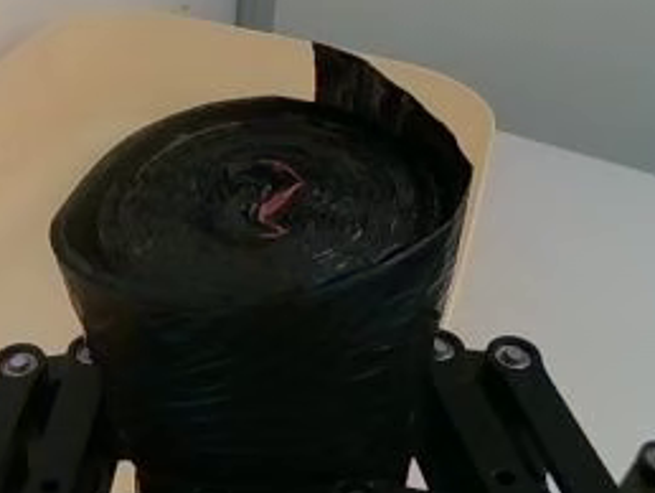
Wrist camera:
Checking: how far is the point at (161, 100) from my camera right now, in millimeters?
616 mm
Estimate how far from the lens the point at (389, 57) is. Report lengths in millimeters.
788 mm
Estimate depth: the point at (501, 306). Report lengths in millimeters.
544 mm
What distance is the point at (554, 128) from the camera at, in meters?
0.779 m
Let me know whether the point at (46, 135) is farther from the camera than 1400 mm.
nope
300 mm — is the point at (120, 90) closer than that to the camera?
nope
